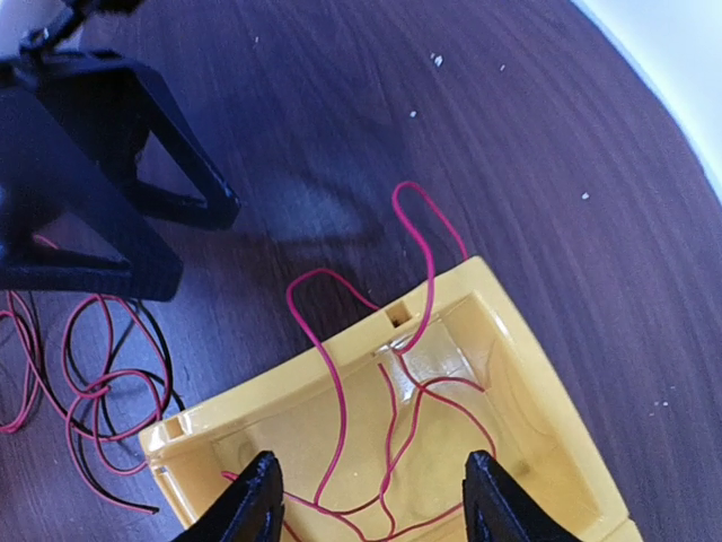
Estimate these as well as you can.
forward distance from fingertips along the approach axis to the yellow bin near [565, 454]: 1.3 cm
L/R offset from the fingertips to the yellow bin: Right 6.8 cm
